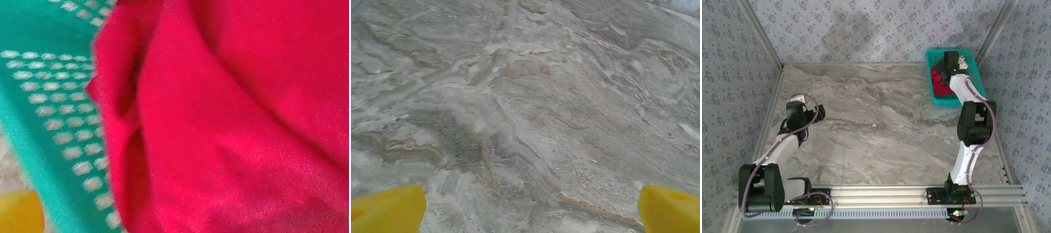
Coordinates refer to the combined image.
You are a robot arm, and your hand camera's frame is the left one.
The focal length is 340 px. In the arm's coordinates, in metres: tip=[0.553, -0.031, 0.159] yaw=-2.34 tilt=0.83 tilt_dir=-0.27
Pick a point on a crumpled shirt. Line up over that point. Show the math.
Crumpled shirt: at (288, 57)
Going straight down, the gripper lands at: (247, 193)
Gap right in the picture ≈ 0.021 m
Gap up in the picture ≈ 0.049 m
Picture right, in the arm's axes = (cos(yaw), sin(yaw)) = (cos(-2.34), sin(-2.34)) = (-0.696, -0.718)
Picture up, in the arm's axes = (-sin(yaw), cos(yaw)) = (0.718, -0.696)
Move = gap right * picture right + gap up * picture up = 0.021 * (-0.696, -0.718) + 0.049 * (0.718, -0.696) = (0.021, -0.049) m
Target = tip + move = (0.553, -0.031) + (0.021, -0.049) = (0.574, -0.080) m
Length of the move = sqrt(0.021^2 + (-0.049)^2) = 0.053 m
Already lined up (within 0.02 m)? 0.053 >= 0.02, so no
